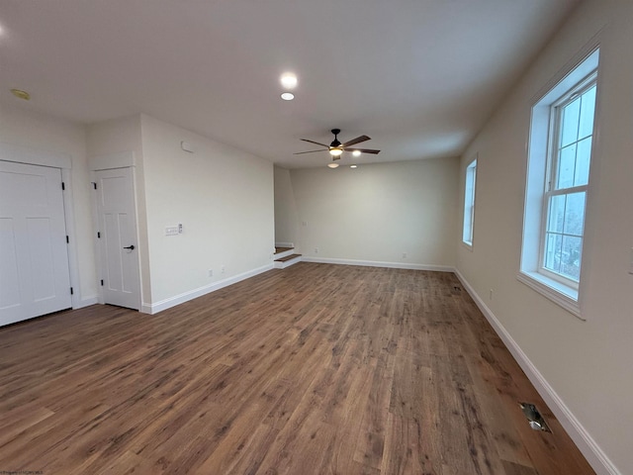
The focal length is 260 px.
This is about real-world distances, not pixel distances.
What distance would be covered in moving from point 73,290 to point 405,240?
21.8 ft

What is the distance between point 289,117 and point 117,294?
370 centimetres

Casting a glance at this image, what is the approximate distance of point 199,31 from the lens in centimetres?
188

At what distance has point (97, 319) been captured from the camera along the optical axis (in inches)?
136

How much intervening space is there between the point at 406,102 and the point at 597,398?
302cm

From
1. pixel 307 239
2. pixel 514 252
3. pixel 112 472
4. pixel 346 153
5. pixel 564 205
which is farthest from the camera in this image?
pixel 307 239

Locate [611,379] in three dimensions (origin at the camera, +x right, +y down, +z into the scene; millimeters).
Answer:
(1525, 733, 1319)

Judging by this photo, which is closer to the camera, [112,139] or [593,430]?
[593,430]

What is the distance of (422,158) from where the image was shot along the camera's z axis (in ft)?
20.5

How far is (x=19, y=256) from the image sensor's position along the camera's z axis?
3.30m

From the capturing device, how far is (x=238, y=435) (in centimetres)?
163

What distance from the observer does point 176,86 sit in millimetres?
2660

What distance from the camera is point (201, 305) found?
3.96m

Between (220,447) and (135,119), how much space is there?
3.93 metres

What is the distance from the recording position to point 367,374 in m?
2.28

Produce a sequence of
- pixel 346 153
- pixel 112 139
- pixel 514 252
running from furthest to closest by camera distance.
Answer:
pixel 346 153 > pixel 112 139 > pixel 514 252

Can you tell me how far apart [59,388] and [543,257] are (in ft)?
14.1

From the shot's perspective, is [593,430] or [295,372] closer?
[593,430]

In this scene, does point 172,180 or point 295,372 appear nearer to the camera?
point 295,372

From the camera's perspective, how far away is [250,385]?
2123 mm

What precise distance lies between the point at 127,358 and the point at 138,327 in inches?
31.3

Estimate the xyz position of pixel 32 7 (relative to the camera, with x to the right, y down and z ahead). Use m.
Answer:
(-1.85, -1.50, 1.67)

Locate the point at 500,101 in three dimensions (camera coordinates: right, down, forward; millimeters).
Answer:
(2188, -1613, 3029)
